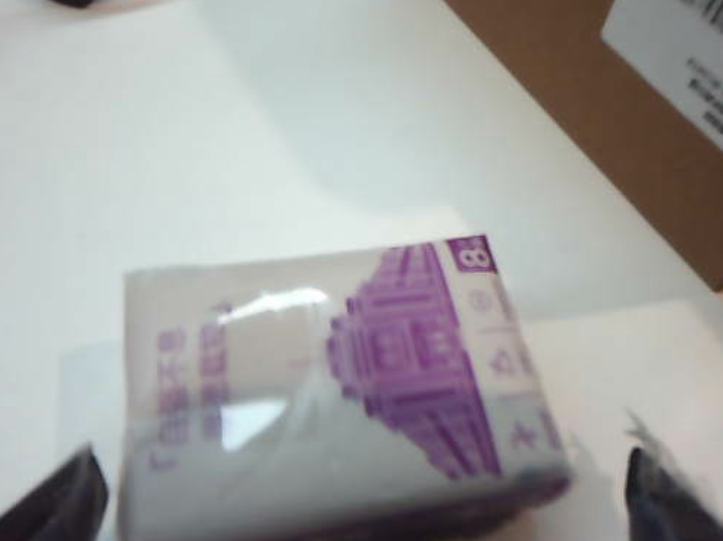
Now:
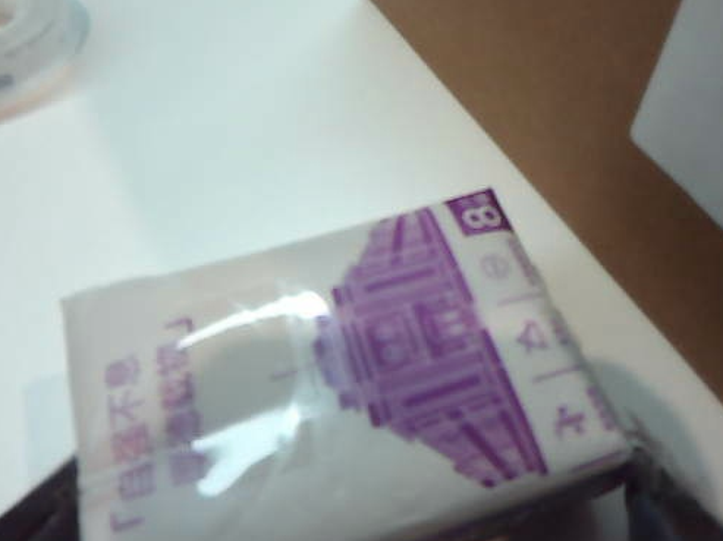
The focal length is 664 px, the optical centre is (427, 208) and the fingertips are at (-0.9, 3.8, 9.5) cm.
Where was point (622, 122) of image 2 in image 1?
[596, 27]
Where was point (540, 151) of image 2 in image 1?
[537, 59]
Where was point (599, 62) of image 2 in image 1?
out of view
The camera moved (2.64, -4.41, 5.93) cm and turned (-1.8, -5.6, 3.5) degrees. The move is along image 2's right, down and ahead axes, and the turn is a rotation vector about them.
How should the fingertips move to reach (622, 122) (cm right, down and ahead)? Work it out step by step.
In image 1: (596, 27)
Lens distortion: small
Without the rotation = (596, 27) rotated by (1.8, 5.6, -3.5) degrees = (656, -14)
Shift in y = -14 − 122 = -136 px
Pixels from centre = -14 − 208 = -222 px
Depth = (focal length × move down − pixels from centre × move ahead) ÷ shift = (664 × (-4.41) − (-222) × 5.93) ÷ (-136) = (-2928.24 − (-1316.46)) ÷ (-136) = -1611.78 ÷ (-136) = 11.9 cm
Right of the camera = (x − centre x) × depth ÷ focal length = (622 − 427) × 11.9 ÷ 664 = 3.5 cm
Down from the camera = (y − centre y) × depth ÷ focal length = (122 − 208) × 11.9 ÷ 664 = -1.5 cm
From the fingertips = (right, down, depth) − fingertips = (3.5, -1.5, 11.9) − (-0.9, 3.8, 9.5) = (4.4, -5.3, 2.4) cm
Would closing now pinch that exact spot? no
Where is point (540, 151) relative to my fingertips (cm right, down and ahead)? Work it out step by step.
In image 1: (537, 59)
Lens distortion: small
Without the rotation = (537, 59) rotated by (1.8, 5.6, -3.5) degrees = (596, 25)
Shift in y = 25 − 151 = -126 px
Pixels from centre = 25 − 208 = -183 px
Depth = (focal length × move down − pixels from centre × move ahead) ÷ shift = (664 × (-4.41) − (-183) × 5.93) ÷ (-126) = (-2928.24 − (-1085.19)) ÷ (-126) = -1843.05 ÷ (-126) = 14.6 cm
Right of the camera = (x − centre x) × depth ÷ focal length = (540 − 427) × 14.6 ÷ 664 = 2.5 cm
Down from the camera = (y − centre y) × depth ÷ focal length = (151 − 208) × 14.6 ÷ 664 = -1.3 cm
From the fingertips = (right, down, depth) − fingertips = (2.5, -1.3, 14.6) − (-0.9, 3.8, 9.5) = (3.4, -5.1, 5.1) cm
Would closing now pinch that exact spot? no
